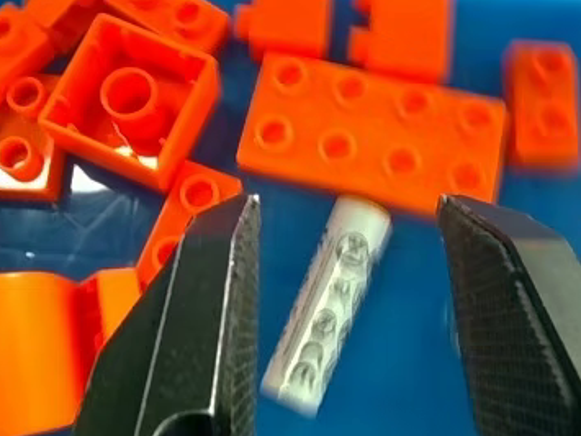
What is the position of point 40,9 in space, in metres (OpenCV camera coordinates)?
(-0.064, -0.053, 0.158)

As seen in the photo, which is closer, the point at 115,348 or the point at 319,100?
the point at 115,348

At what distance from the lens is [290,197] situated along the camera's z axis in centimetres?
16.0

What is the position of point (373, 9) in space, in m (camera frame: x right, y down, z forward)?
(0.022, -0.055, 0.166)

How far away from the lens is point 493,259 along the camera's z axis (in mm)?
79

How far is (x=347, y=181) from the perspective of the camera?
0.152 metres

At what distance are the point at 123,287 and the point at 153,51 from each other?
2.30 inches

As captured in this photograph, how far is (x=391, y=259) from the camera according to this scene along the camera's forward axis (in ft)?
0.510

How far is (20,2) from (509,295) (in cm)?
15.4

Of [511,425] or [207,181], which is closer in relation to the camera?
[511,425]

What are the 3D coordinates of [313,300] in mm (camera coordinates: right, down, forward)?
(5, 19, 150)

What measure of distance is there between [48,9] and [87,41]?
19 mm

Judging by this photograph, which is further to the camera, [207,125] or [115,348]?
[207,125]

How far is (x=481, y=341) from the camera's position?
85 mm

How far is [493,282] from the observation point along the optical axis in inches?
3.12

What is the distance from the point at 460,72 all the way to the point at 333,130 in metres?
0.042

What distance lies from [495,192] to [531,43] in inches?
1.86

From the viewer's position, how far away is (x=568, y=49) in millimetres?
172

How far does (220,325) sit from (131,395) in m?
0.011

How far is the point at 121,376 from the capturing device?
0.064m

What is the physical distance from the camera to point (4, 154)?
15.2 centimetres
